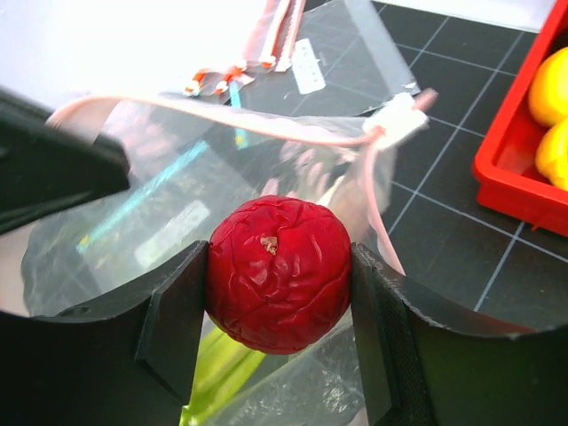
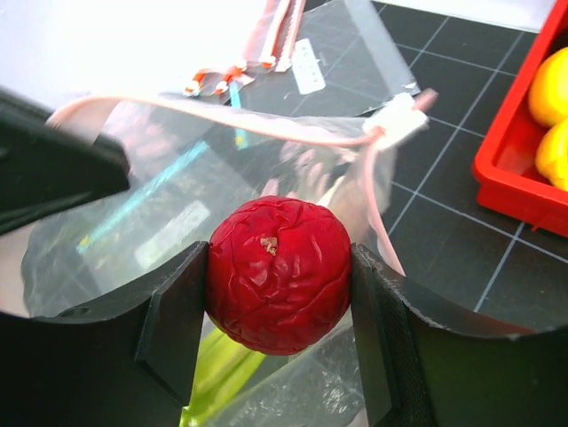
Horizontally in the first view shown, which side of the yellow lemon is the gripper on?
Left.
